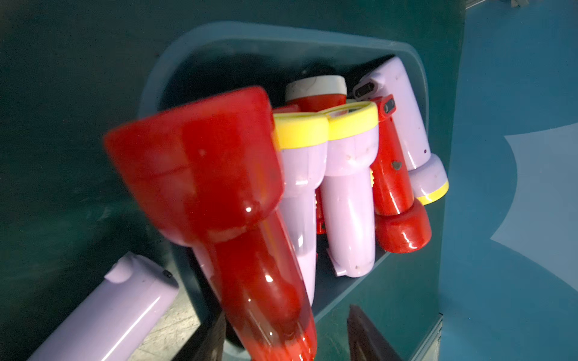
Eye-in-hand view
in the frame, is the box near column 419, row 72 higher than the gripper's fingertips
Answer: Yes.
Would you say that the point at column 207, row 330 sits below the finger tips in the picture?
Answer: Yes.
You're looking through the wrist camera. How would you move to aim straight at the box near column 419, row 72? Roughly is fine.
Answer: 12 cm to the right / 9 cm up.
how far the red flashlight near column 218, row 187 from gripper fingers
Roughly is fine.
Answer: 6 cm.
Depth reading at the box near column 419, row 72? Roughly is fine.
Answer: 18 cm.
